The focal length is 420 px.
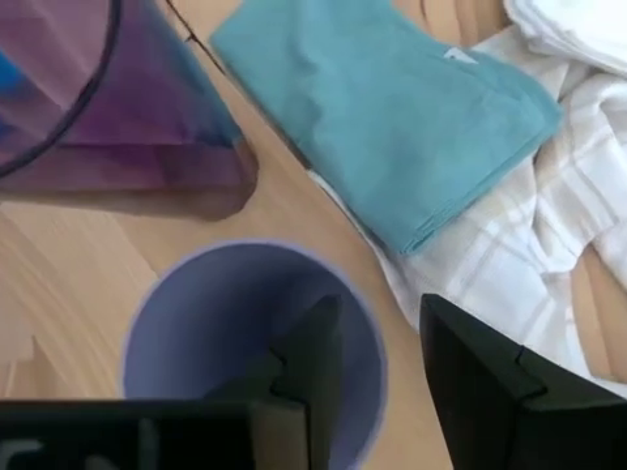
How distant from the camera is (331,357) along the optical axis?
0.078 meters

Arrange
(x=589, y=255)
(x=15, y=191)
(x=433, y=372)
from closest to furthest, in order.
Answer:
(x=433, y=372), (x=15, y=191), (x=589, y=255)

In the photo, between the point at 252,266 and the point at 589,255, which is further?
the point at 589,255

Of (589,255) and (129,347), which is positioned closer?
(129,347)

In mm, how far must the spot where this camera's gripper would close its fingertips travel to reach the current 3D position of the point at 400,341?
139

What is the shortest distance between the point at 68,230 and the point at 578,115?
31.9 cm

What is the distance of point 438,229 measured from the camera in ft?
0.737

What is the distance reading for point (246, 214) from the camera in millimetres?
261

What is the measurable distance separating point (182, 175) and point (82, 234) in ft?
0.469

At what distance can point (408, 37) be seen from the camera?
0.289m

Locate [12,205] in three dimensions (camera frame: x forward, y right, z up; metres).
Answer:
(0.290, -0.195, 0.019)

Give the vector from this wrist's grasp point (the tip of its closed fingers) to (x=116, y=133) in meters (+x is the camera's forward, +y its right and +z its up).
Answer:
(0.015, -0.074, 0.048)

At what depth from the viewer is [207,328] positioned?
0.161 m

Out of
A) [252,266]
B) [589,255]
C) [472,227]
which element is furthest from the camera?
[589,255]

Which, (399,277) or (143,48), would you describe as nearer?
(143,48)

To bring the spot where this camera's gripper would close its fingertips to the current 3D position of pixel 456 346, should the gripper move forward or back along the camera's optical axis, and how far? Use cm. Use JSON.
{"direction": "back", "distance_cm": 2.7}

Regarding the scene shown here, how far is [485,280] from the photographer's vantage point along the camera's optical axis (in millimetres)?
212

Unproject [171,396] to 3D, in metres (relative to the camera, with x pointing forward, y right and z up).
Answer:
(0.144, -0.047, -0.053)

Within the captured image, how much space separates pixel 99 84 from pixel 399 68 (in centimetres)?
21.9

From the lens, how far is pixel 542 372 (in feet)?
0.209

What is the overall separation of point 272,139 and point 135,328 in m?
0.165

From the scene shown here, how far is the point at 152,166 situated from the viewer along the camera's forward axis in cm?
15.0

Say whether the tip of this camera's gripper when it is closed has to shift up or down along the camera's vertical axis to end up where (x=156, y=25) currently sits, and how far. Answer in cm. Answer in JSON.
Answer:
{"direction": "up", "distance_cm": 8.0}

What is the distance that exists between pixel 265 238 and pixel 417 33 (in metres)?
0.177

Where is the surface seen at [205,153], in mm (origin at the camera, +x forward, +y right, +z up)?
(181, -44, 34)

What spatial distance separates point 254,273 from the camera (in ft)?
0.503

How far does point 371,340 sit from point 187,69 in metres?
0.111
